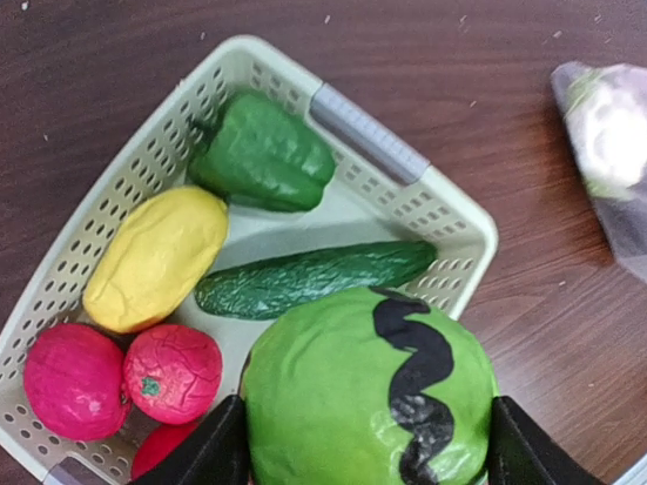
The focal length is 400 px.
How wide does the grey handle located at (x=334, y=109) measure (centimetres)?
Around 1.9 centimetres, I'd say.

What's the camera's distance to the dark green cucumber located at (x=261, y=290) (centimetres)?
Depth: 23.7 centimetres.

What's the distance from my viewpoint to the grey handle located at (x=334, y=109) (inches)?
8.8 inches or so.

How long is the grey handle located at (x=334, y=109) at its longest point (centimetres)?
Around 7.8 centimetres long.

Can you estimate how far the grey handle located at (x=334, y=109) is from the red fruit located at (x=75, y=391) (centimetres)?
My estimate is 22.6 centimetres.

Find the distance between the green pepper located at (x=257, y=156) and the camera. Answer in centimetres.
22.3 centimetres or so.

